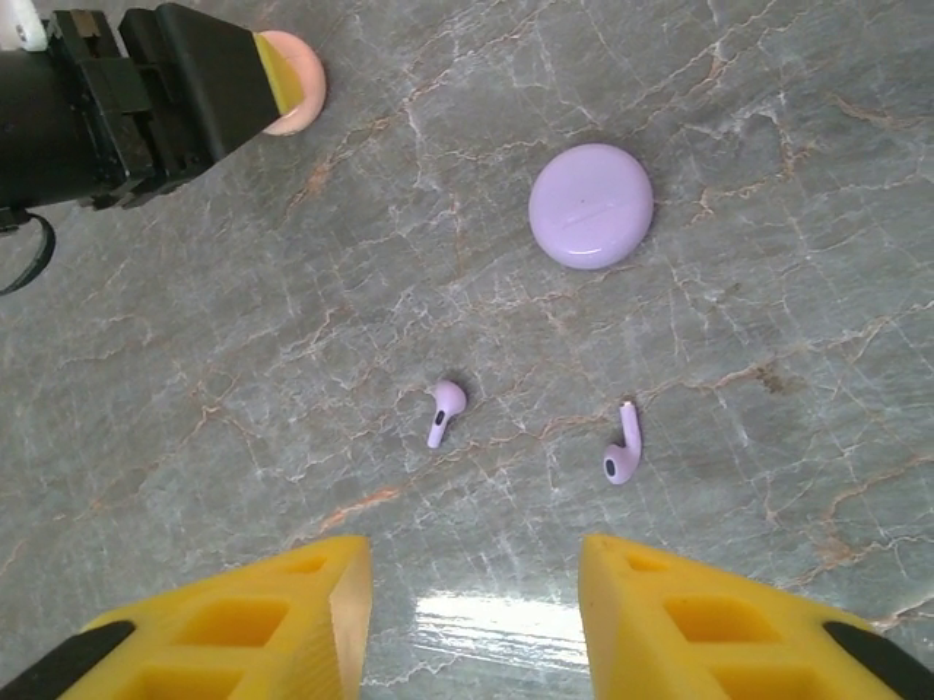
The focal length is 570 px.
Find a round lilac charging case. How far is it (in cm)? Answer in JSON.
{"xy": [591, 196], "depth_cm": 22.1}
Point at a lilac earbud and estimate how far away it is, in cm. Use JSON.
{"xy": [620, 460], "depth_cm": 22.7}
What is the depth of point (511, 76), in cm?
25.6
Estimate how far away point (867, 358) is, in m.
0.200
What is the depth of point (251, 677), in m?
0.054
